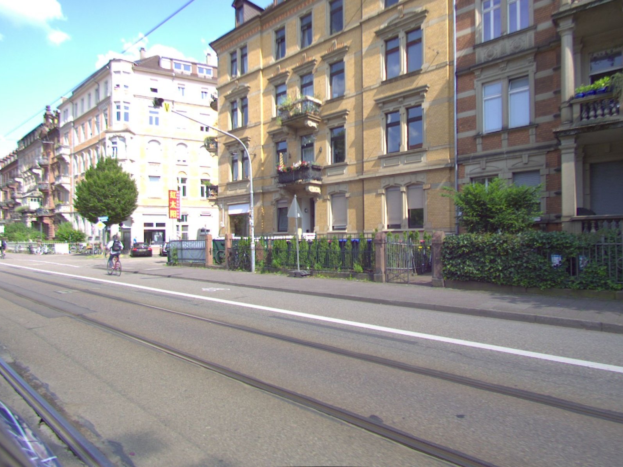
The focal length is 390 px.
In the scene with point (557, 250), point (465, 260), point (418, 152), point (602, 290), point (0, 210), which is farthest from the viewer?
point (0, 210)

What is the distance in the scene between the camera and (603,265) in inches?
333

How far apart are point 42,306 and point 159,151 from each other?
122 feet

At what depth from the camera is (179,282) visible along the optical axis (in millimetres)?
15618

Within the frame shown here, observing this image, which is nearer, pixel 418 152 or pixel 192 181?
pixel 418 152

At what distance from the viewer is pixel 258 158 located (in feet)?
84.7

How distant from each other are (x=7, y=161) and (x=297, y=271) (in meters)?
90.1

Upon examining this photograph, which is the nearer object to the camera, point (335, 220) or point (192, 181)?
point (335, 220)

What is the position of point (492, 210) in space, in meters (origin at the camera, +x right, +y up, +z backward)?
(5.69, 0.70, -12.00)

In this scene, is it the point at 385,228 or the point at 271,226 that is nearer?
the point at 385,228

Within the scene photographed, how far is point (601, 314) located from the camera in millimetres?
6903

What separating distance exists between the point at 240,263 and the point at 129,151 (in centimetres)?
3034

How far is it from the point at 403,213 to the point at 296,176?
682 centimetres

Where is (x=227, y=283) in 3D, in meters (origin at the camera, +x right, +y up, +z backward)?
(-3.03, -1.75, -14.22)

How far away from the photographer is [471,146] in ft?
53.6

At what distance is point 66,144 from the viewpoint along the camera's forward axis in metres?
54.6

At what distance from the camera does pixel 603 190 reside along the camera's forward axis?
43.4 feet

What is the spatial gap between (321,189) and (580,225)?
43.1 ft

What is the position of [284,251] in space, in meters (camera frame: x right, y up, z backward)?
(-1.12, -0.73, -16.10)

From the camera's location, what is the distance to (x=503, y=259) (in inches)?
384

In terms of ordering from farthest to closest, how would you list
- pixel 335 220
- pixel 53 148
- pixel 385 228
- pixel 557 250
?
1. pixel 53 148
2. pixel 335 220
3. pixel 385 228
4. pixel 557 250

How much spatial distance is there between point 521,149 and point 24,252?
50804mm

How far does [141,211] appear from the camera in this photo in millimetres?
42717
